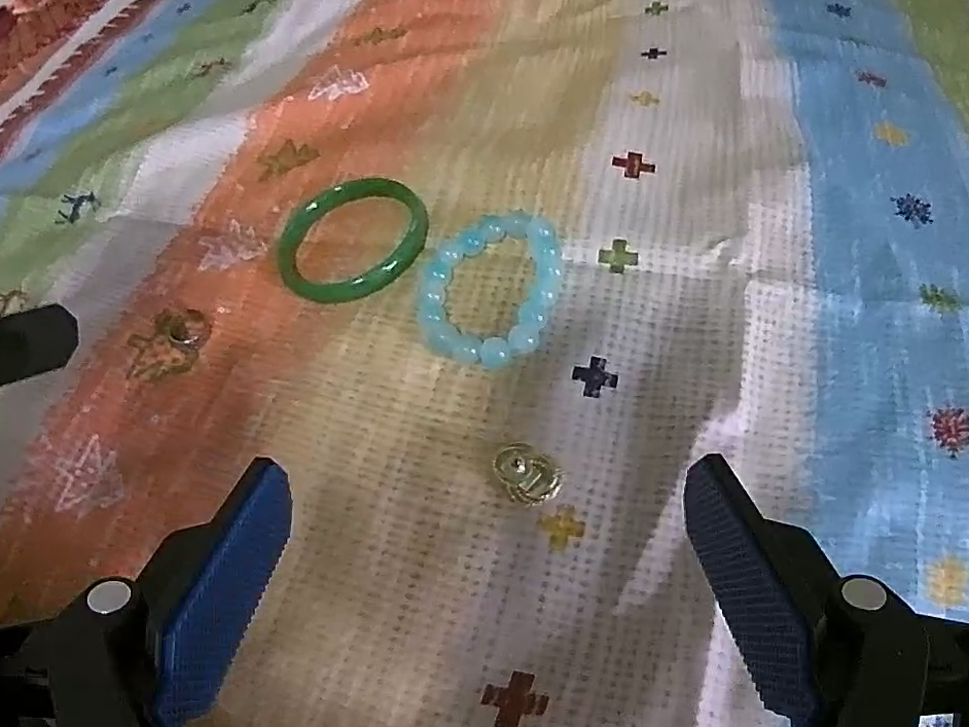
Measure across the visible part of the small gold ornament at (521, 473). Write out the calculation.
Real span ≈ 2.4 cm
Edges: (494, 459), (557, 492)
Span in the image = √((557 − 494)² + (492 − 459)²) = 71 px
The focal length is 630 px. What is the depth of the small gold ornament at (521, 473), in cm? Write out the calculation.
Distance from the camera = focal length × real span / span in the image = 630 × 2.4 / 71 = 21.3 cm
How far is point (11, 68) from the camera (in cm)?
54.5
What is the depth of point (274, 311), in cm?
27.0
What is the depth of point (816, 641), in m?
0.07
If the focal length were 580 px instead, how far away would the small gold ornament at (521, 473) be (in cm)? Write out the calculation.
Distance from the camera = focal length × real span / span in the image = 580 × 2.4 / 71 = 19.6 cm
